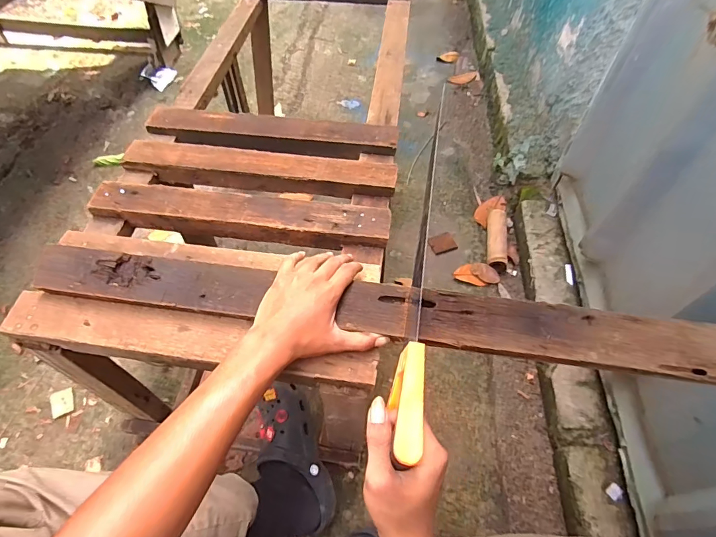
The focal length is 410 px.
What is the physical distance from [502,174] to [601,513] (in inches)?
34.69

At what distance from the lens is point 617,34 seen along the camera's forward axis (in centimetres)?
89.8

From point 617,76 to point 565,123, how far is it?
252 millimetres

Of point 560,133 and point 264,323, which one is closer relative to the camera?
point 264,323

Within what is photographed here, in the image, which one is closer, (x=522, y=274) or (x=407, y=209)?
(x=522, y=274)

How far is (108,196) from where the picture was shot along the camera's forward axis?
0.60 metres

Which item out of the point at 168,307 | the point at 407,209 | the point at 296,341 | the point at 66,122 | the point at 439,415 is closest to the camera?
the point at 296,341

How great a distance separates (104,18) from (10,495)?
2340 mm

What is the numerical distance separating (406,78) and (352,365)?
150.7 cm

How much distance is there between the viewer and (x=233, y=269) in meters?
0.48

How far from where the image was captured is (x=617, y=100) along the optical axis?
33.04 inches

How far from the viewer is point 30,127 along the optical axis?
1.34m

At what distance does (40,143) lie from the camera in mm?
1302

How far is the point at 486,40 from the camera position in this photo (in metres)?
1.61

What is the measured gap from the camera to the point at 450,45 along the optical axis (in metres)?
1.76

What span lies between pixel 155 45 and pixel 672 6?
1.58 meters

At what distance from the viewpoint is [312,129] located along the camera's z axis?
716 mm

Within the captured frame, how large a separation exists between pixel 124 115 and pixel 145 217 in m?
1.09

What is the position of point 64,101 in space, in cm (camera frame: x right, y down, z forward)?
(-109.1, -61.9, 143.4)

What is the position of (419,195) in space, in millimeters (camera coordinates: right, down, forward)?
(178, -218, 1237)

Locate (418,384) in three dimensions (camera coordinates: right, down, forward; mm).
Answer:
(51, 100, 356)

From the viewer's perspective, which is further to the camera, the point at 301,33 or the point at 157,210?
the point at 301,33

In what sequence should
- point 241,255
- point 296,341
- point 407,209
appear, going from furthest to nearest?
point 407,209 > point 241,255 > point 296,341
